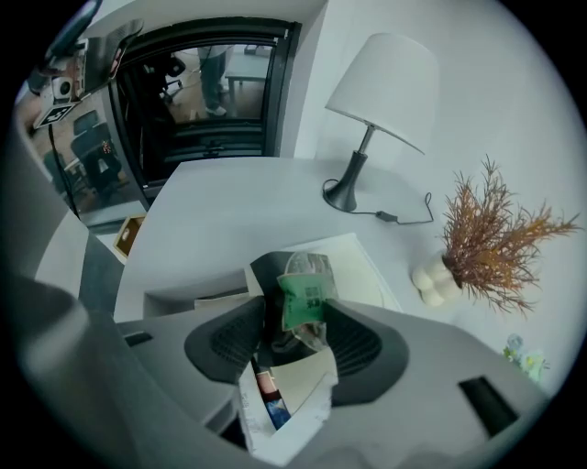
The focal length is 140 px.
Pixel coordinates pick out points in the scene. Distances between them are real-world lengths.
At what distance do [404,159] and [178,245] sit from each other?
965 mm

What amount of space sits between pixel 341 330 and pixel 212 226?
0.253 meters

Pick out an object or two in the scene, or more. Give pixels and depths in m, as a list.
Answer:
- green label (304, 298): 0.094 m
- open white box (362, 266): 0.142 m

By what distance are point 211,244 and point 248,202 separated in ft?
0.398

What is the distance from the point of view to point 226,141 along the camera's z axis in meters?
0.934

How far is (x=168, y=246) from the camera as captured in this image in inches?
7.37

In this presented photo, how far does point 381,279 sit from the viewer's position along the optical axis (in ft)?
0.442

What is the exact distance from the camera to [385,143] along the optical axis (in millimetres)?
509

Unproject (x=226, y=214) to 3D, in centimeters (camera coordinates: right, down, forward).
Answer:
(-13.8, -3.5, 25.7)

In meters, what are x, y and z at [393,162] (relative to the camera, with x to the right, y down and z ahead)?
(0.533, -0.382, 0.613)

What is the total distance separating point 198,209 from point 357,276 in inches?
12.13

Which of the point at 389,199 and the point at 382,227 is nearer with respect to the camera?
the point at 382,227

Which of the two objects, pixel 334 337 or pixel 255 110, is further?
pixel 255 110

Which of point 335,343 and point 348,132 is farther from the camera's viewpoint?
point 348,132

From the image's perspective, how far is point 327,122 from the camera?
41.0 cm

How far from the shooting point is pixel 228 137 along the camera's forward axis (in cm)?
96.2

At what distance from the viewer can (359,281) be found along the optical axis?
131 mm

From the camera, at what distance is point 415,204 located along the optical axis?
444mm
